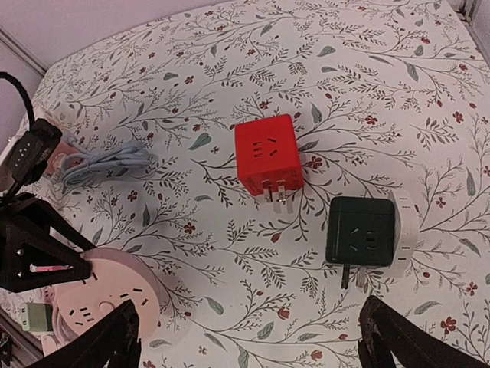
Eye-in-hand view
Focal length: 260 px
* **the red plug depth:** 238 millimeters.
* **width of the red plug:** 57 millimeters.
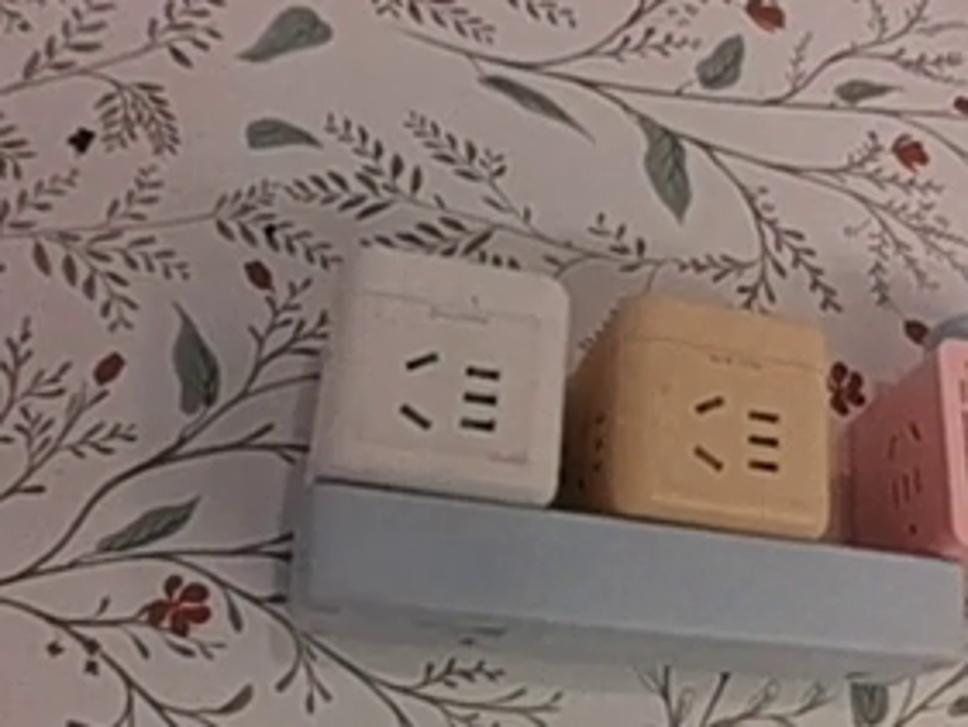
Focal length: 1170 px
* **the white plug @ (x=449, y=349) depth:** 266 millimeters.
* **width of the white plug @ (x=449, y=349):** 55 millimeters.
